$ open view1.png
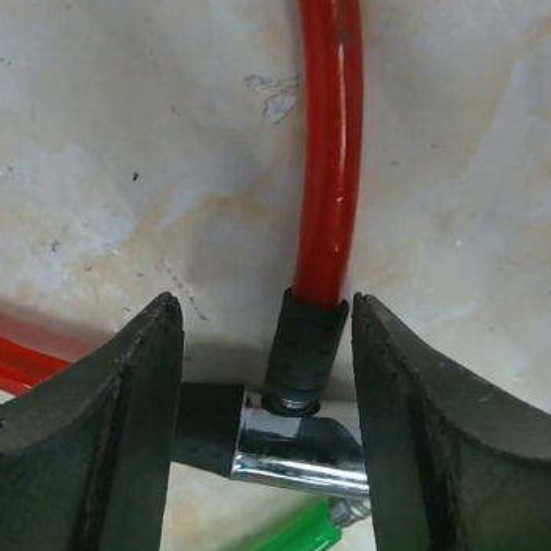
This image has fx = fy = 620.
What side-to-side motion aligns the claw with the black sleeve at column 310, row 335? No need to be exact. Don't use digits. Right: ten millimetres
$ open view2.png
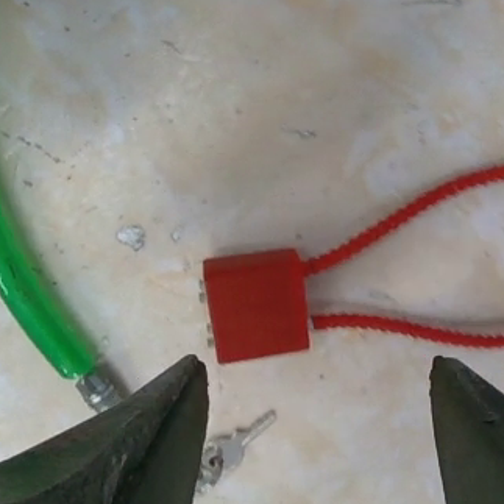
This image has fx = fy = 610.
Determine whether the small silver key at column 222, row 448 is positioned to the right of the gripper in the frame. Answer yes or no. No
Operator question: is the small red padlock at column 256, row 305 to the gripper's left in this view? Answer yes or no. Yes
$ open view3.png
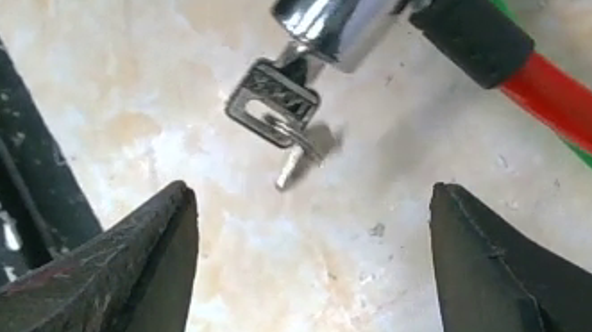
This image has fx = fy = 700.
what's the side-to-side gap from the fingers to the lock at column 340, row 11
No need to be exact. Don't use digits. Right: five millimetres
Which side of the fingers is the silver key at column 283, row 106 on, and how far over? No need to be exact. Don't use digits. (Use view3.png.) Left: eight millimetres
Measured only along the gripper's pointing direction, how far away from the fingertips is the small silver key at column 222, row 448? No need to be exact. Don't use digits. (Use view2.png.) Nineteen millimetres
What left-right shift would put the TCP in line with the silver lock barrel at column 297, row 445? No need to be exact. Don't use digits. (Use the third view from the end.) Right: seven millimetres
